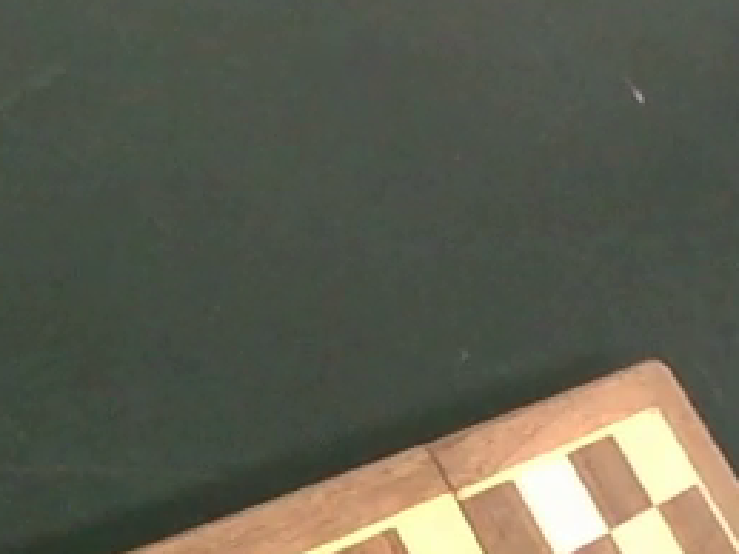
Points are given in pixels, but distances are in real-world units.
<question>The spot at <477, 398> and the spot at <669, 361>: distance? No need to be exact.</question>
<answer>12 cm</answer>
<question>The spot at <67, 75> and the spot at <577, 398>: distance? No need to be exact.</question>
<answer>22 cm</answer>
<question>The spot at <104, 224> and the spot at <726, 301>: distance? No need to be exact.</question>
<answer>33 cm</answer>
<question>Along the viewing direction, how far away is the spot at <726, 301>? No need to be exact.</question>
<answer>56 cm</answer>
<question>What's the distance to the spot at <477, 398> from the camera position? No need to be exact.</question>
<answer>43 cm</answer>
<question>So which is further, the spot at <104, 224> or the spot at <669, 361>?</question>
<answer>the spot at <669, 361></answer>
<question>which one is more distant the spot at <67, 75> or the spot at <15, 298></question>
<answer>the spot at <67, 75></answer>
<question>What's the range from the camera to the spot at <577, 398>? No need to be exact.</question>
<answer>42 cm</answer>
